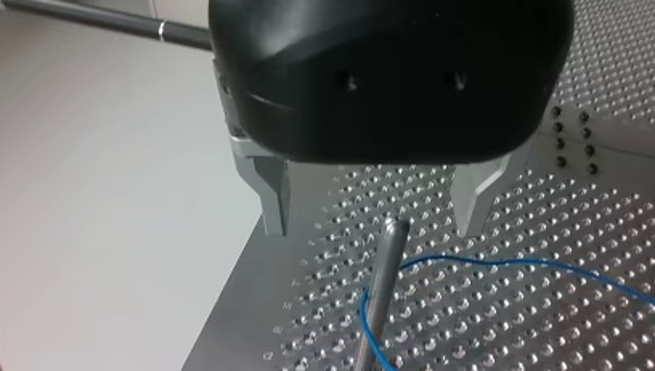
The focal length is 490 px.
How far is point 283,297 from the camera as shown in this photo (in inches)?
13.96

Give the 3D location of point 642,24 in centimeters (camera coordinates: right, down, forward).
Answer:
(47.1, -24.0, 72.6)

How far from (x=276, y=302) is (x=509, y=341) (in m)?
0.168

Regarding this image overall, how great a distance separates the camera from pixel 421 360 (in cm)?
32.6

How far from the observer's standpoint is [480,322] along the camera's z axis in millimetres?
350

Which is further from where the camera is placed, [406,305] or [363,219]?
[363,219]

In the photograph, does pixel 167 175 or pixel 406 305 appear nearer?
pixel 406 305

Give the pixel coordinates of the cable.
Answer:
(506,262)

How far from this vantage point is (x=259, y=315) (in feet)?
1.127

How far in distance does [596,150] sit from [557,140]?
40 millimetres

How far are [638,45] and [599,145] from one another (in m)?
0.271

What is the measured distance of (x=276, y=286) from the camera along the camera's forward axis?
36.1 cm

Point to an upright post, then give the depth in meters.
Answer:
[381,288], 0.223 meters

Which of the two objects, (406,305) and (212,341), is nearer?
(212,341)

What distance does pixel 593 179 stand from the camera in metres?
0.468

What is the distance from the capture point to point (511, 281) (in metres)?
0.376

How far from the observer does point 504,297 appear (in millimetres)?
366

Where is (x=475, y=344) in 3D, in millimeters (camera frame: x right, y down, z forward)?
(104, 111, 337)

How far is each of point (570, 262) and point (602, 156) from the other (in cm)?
16.0
